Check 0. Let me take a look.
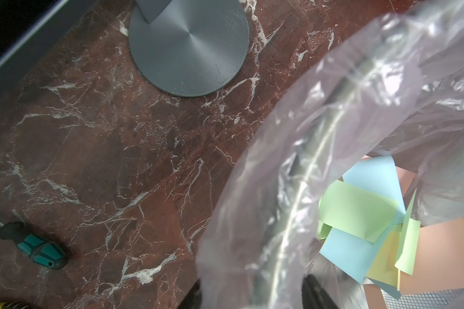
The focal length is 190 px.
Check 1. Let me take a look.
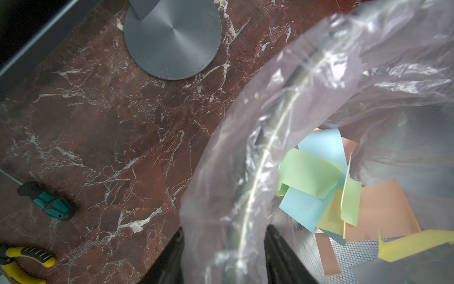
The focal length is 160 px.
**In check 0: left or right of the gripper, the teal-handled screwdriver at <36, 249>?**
left

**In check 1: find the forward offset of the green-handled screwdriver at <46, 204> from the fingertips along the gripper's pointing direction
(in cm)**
about 13.9 cm

